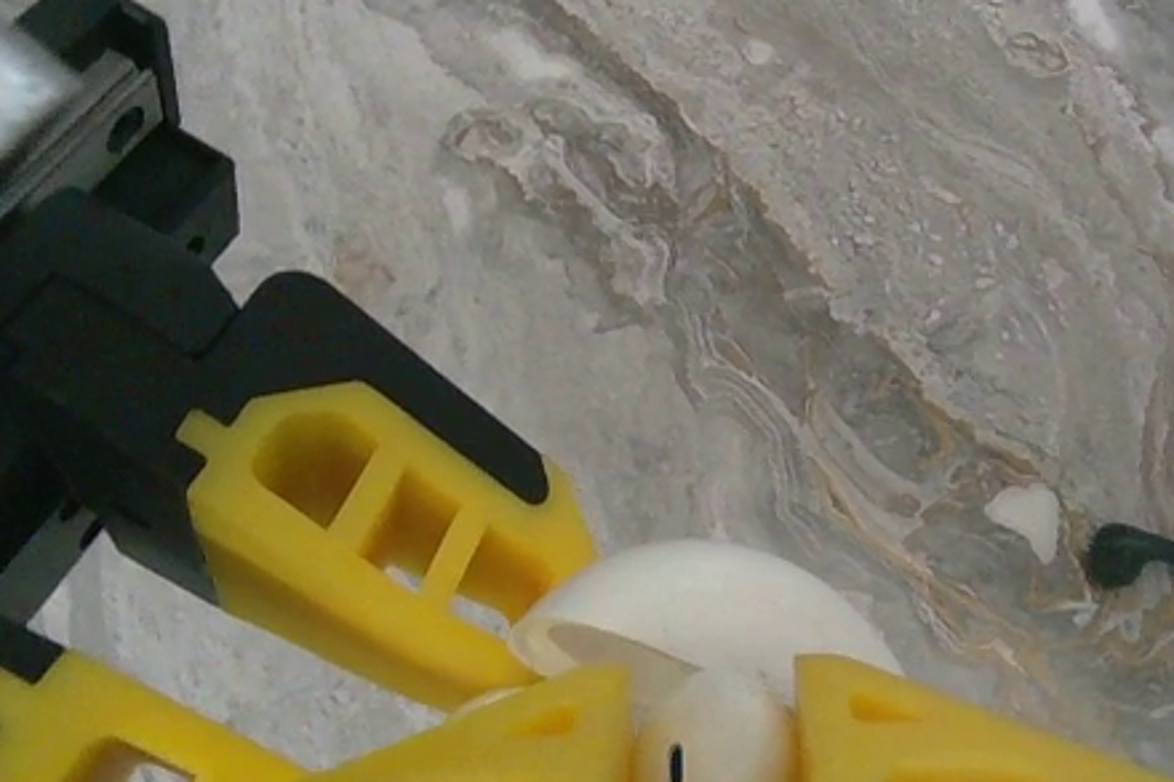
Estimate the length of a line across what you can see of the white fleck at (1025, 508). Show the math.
Physical size ≈ 1.9 cm
Edge pixels: (1003, 490), (1058, 536)
Size in pixels = sqrt((1058 - 1003)^2 + (536 - 490)^2) = 72 px
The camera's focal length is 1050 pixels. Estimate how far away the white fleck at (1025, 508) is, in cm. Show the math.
Distance = focal length * physical size / size in pixels = 1050 * 1.9 / 72 = 27.7 cm
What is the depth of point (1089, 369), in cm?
29.9
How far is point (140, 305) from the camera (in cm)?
9.8
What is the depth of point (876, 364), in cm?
30.5
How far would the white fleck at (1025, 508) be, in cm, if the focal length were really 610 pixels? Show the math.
Distance = focal length * physical size / size in pixels = 610 * 1.9 / 72 = 16.1 cm
